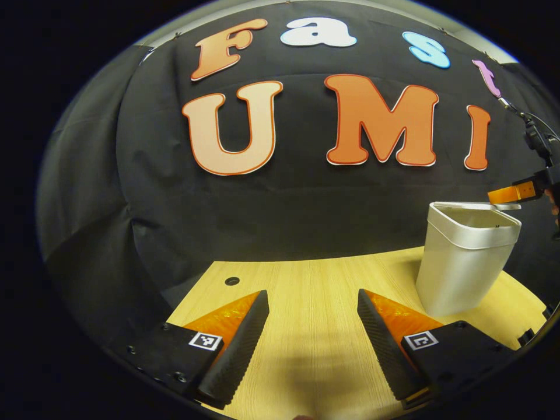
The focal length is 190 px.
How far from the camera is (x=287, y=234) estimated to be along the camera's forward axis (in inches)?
24.20

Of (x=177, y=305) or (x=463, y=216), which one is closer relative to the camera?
(x=463, y=216)

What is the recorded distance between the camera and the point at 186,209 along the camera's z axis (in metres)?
0.604

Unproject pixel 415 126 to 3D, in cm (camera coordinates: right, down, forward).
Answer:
(38.8, -29.1, 39.5)

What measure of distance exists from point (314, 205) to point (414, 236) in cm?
42.0

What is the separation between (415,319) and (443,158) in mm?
627

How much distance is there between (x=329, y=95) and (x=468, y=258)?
1.819ft

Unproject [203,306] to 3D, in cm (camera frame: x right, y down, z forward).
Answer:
(-25.0, 32.9, 47.2)

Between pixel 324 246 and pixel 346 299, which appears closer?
pixel 346 299

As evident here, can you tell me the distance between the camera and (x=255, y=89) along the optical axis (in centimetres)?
42.2

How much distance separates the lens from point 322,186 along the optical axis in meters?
0.524

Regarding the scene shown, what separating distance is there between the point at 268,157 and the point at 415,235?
0.611 metres

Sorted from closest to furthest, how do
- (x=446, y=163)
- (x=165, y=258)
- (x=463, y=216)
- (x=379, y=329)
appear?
(x=379, y=329) → (x=463, y=216) → (x=446, y=163) → (x=165, y=258)

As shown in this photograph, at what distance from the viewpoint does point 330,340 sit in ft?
1.053

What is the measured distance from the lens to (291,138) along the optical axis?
1.545ft

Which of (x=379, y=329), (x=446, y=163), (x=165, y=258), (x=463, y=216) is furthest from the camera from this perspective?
(x=165, y=258)

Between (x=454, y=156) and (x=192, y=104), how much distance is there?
892mm

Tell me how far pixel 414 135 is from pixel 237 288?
0.789m

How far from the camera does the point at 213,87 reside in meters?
0.436

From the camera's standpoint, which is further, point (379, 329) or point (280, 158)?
point (280, 158)

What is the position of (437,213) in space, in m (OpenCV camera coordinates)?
(0.350, 0.006, 0.309)

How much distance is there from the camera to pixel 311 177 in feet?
1.689

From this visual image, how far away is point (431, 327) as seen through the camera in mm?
57
